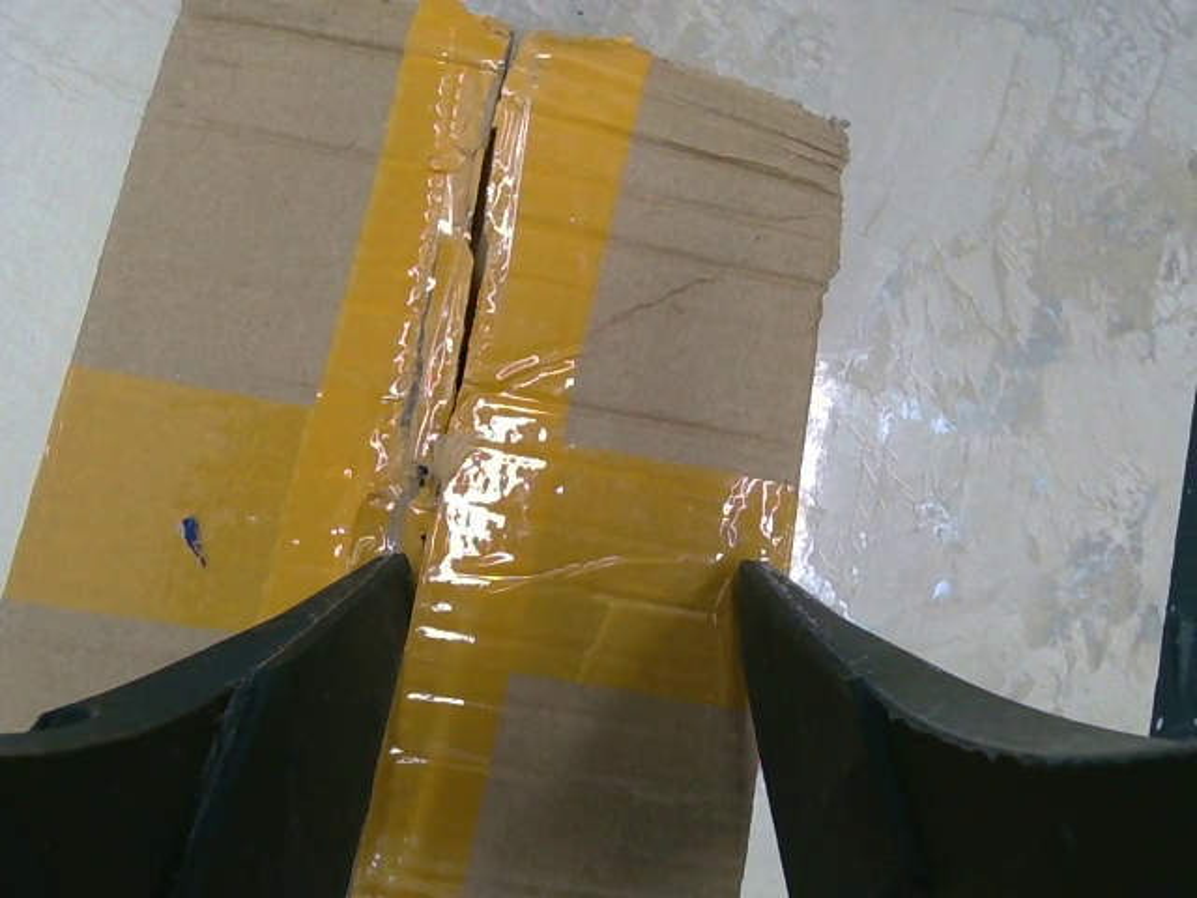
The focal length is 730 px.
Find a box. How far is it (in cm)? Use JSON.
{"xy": [459, 294], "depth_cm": 15.5}
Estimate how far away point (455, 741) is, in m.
0.143
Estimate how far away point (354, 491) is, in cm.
14.9
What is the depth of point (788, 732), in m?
0.109
